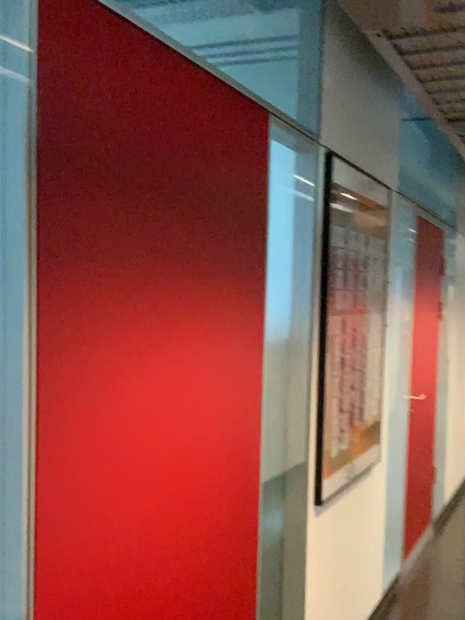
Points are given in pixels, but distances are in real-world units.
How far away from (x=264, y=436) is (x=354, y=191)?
3.64 ft

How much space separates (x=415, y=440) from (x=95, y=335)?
3.55 metres

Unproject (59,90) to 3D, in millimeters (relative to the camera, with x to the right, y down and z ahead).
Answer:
(-311, -394, 1428)

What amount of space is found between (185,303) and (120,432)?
402 mm

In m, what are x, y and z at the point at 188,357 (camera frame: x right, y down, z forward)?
(-0.11, 0.12, 1.92)

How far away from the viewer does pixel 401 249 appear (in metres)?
4.29

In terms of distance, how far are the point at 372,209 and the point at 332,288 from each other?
2.27 ft

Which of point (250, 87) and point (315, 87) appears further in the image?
point (315, 87)

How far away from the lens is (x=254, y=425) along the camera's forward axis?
7.58 ft

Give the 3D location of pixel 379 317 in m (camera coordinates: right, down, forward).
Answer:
(0.75, 0.04, 3.92)

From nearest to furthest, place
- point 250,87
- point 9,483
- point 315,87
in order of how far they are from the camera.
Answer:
point 9,483
point 250,87
point 315,87

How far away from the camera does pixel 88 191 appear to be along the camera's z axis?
1510 millimetres

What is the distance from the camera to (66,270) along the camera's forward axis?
145 cm

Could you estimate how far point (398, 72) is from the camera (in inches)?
99.3

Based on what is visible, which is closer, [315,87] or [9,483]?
[9,483]

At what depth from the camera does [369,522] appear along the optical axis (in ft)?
12.2

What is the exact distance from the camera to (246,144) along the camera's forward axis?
221 cm

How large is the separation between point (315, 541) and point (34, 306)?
6.23 ft

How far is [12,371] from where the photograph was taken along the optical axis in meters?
1.35

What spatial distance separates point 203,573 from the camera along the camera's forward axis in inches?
79.9

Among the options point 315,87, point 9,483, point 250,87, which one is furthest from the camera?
point 315,87

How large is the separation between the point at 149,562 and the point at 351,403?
152cm
